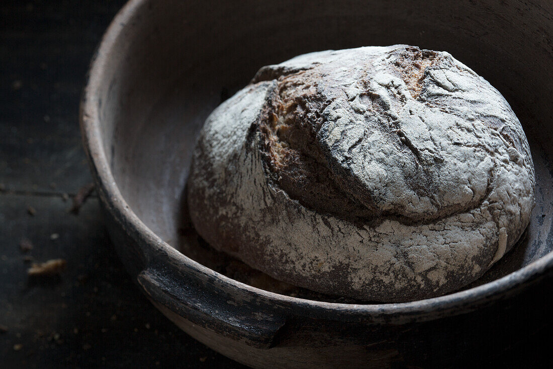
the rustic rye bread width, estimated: 20.2 centimetres
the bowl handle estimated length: 8.2 centimetres
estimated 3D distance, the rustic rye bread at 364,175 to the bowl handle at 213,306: 11.1 centimetres
